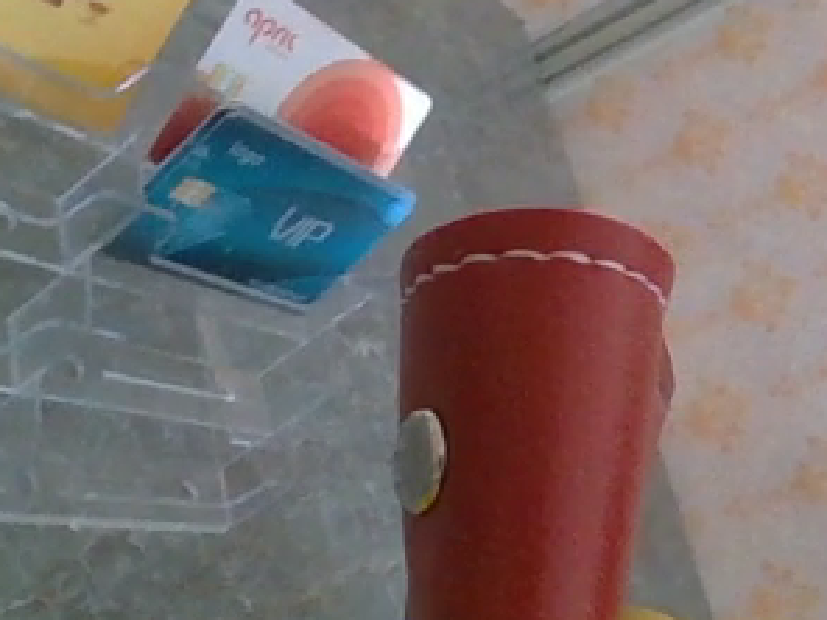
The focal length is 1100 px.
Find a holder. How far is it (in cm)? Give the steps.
Position in the image: (529, 445)
Edge pixels: (409, 578), (627, 578)
Size in pixels = 627 - 409 = 218 px
Real size ≈ 1.4 cm
Depth = focal length · real size / size in pixels = 1100 · 1.4 / 218 = 7.1 cm
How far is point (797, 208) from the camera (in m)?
0.84
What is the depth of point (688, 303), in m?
0.86
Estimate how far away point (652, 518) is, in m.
0.72
